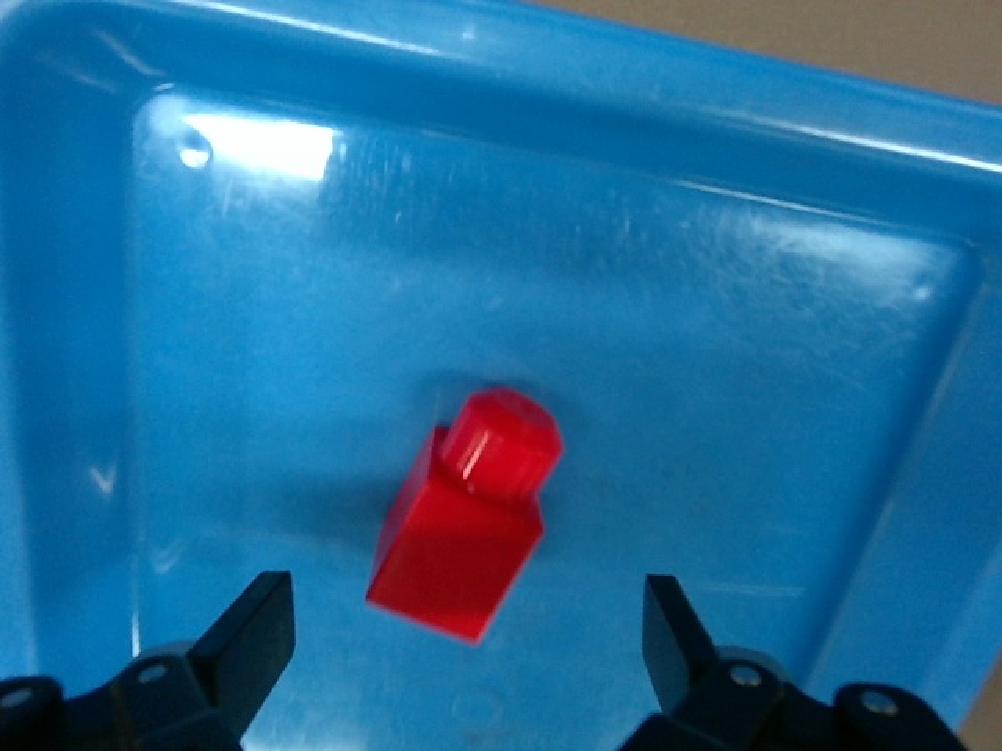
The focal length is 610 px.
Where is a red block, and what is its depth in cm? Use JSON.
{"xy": [461, 532], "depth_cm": 14.5}
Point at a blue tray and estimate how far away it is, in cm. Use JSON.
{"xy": [298, 222], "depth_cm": 14.5}
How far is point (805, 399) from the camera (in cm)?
16.8
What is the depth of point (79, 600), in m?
0.155
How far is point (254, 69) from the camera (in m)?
0.122
